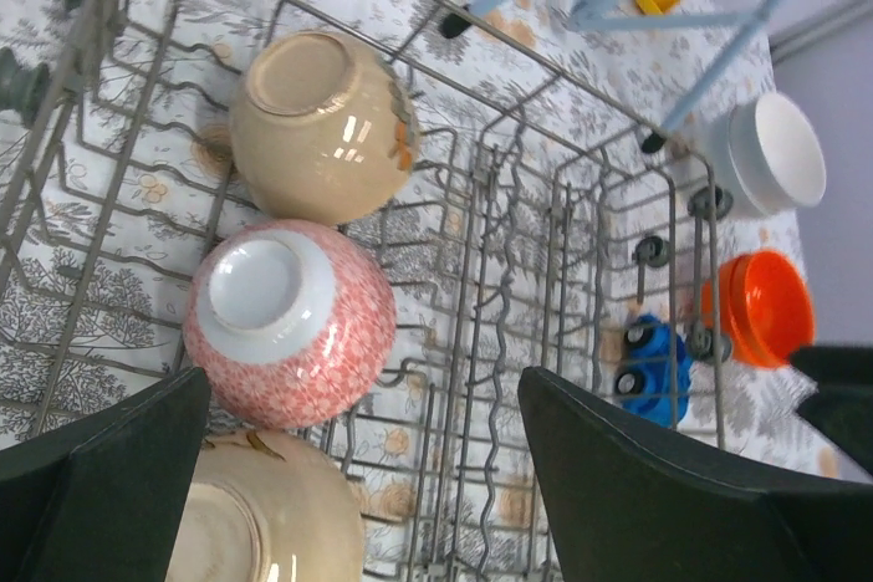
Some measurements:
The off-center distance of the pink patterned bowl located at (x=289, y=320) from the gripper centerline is 3.6cm to the left.
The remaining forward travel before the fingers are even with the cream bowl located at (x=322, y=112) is 16.0cm.
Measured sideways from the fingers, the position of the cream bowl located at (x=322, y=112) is 2.4cm to the left.
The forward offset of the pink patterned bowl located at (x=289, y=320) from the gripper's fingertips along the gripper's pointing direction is 6.7cm.
